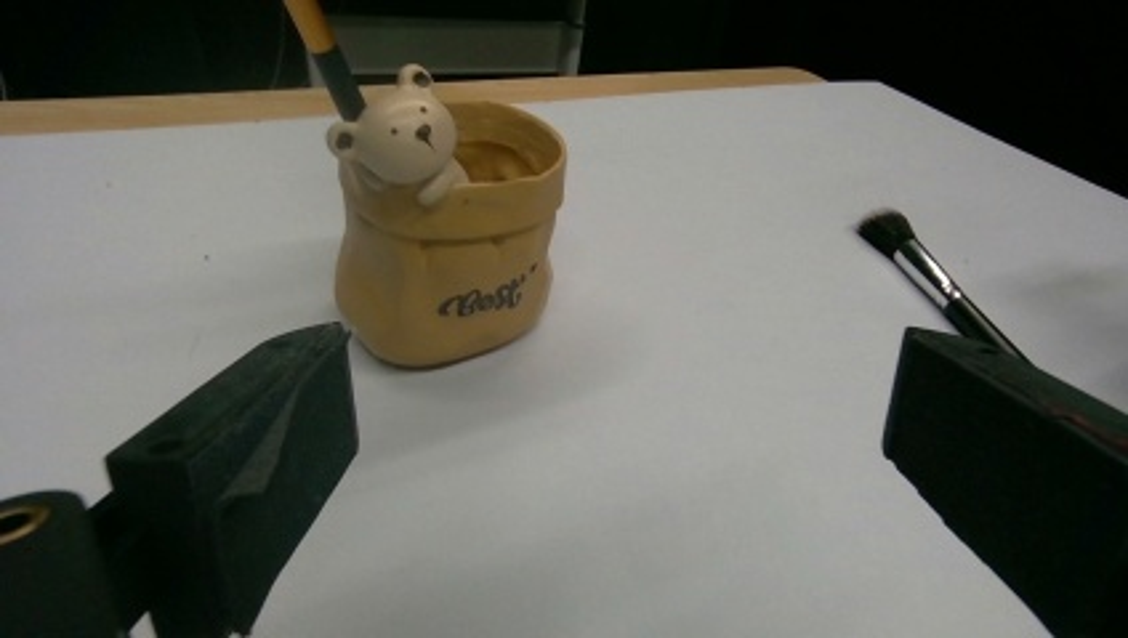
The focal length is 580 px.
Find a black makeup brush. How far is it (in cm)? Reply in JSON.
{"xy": [881, 229], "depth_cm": 33.1}
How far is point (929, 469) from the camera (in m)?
0.086
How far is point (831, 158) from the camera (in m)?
0.435
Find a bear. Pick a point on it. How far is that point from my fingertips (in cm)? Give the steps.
Where the fingertips would meet: at (614, 358), depth ≈ 11.4 cm
Bear: at (397, 142), depth ≈ 15.4 cm
Forward = object depth − fingertip depth = 15.4 − 11.4 = 4.0 cm
Right of the fingertips ≈ -5.4 cm
Down from the fingertips ≈ -5.5 cm
Straight-line distance = √(forward² + right² + down²) = √(4.0² + (-5.4)² + (-5.5)²) = 8.7 cm
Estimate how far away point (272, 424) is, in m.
0.070
